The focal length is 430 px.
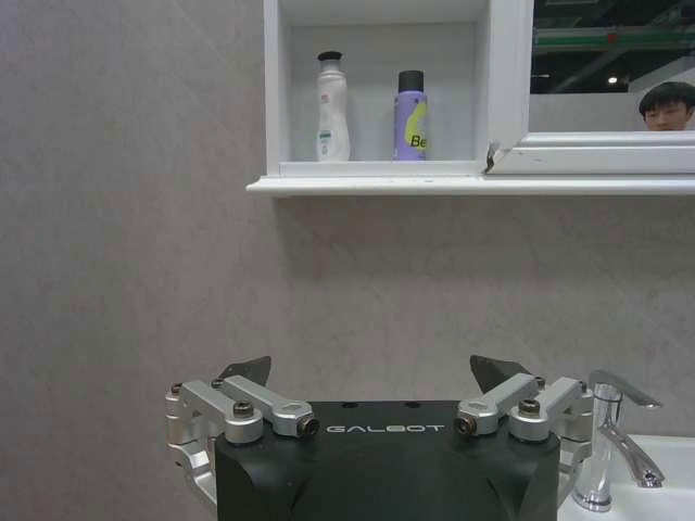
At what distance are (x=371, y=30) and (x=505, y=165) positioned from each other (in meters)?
0.29

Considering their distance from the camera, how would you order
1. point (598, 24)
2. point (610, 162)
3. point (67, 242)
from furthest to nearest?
point (67, 242) > point (598, 24) > point (610, 162)

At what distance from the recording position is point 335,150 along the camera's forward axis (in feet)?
1.88

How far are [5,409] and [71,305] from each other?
0.23 m

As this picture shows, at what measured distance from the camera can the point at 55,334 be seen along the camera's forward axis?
723 millimetres

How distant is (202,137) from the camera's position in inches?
26.09

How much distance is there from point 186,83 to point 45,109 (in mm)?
239

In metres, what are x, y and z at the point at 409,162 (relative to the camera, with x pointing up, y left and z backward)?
(0.131, -0.076, -0.541)

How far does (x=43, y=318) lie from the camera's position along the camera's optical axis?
721mm

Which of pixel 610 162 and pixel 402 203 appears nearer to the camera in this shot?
pixel 610 162

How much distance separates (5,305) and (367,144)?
0.67 metres

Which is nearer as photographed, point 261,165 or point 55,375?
point 261,165

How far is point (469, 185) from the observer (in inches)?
20.42

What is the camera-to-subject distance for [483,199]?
0.64 meters

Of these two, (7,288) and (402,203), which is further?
(7,288)

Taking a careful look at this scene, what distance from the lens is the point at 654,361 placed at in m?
0.65

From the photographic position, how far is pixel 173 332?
0.71 metres

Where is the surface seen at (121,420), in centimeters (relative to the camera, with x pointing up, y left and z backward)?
(-26.8, 39.6, -73.5)

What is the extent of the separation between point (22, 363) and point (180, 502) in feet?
1.20

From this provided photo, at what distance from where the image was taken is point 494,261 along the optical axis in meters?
0.65

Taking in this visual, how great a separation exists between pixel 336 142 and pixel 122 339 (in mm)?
486

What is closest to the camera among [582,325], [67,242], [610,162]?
[610,162]

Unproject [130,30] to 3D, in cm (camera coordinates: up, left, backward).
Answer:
(36.2, 33.8, -65.3)
